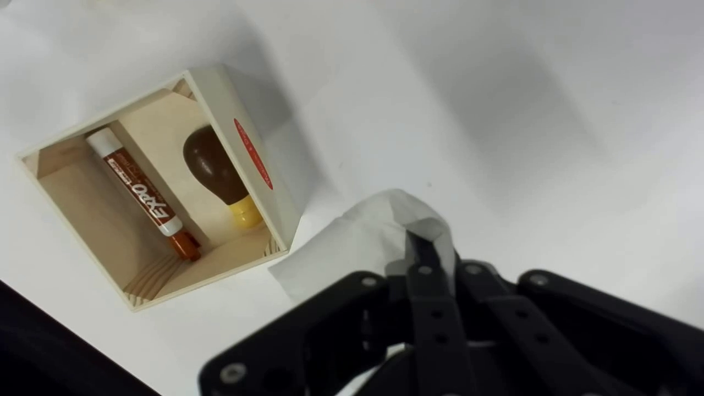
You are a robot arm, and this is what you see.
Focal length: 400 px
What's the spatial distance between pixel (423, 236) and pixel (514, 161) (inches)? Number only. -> 7.5
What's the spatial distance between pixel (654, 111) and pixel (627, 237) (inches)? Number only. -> 4.1
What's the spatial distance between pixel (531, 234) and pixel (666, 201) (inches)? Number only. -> 4.2
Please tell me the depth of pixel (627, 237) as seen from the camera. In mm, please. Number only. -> 335
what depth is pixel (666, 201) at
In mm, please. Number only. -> 323
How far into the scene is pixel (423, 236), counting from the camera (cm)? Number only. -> 15.6
